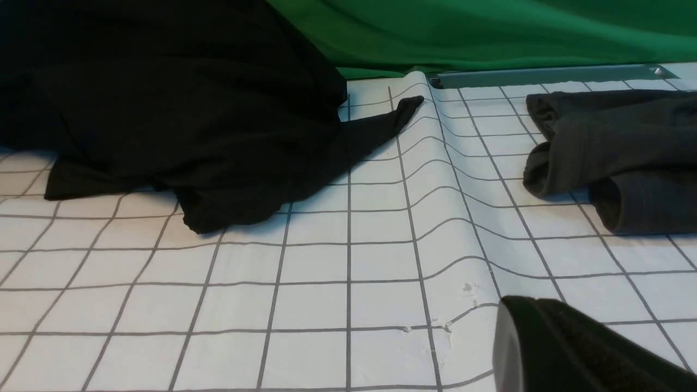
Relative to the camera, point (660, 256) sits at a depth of 0.333 m.
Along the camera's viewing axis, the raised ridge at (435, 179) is 0.386 m out.
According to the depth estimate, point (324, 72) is 0.508 m from the camera.
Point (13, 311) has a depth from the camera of 0.314 m.
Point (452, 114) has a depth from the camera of 0.524 m.
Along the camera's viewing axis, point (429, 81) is 0.597 m out.
